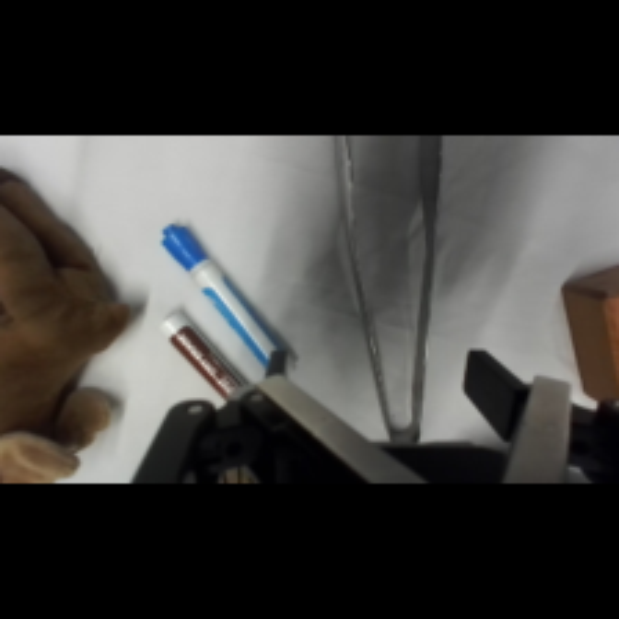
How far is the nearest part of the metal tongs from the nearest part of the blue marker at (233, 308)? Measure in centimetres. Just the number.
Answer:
6.2
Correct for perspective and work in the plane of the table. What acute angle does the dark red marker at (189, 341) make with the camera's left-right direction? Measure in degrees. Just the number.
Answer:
52
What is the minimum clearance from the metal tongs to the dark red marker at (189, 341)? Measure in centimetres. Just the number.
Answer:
9.0
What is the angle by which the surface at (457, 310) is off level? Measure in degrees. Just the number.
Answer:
0
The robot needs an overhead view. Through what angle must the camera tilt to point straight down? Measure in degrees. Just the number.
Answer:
13
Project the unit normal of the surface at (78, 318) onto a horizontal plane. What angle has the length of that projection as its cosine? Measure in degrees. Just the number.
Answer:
58
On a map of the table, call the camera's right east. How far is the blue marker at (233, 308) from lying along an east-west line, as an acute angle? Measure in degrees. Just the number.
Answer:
53
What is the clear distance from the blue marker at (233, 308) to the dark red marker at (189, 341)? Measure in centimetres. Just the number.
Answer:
2.1
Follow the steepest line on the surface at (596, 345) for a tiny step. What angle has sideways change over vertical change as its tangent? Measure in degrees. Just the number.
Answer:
2
